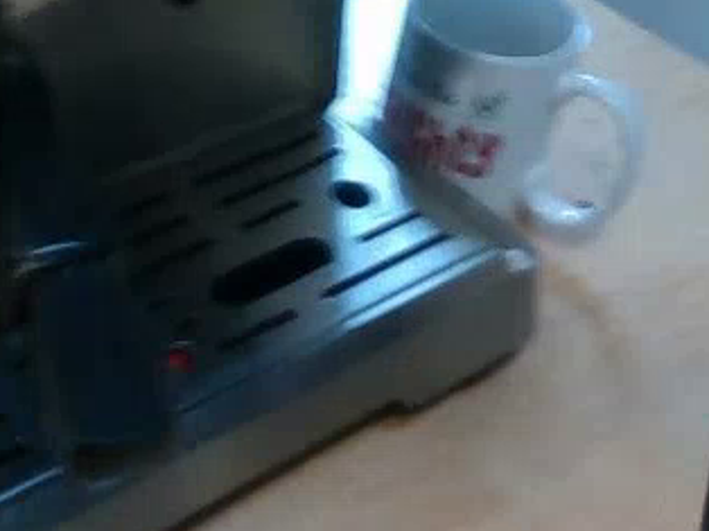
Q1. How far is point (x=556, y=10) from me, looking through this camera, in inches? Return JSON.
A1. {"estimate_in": 24.3}

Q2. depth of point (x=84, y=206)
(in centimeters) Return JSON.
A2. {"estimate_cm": 29.0}

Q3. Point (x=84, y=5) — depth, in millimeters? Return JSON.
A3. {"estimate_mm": 458}

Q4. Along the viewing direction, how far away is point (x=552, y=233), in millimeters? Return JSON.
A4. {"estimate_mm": 642}

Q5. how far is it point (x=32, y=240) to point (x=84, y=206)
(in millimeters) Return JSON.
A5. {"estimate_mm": 16}

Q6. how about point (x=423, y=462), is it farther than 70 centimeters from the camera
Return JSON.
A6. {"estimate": false}

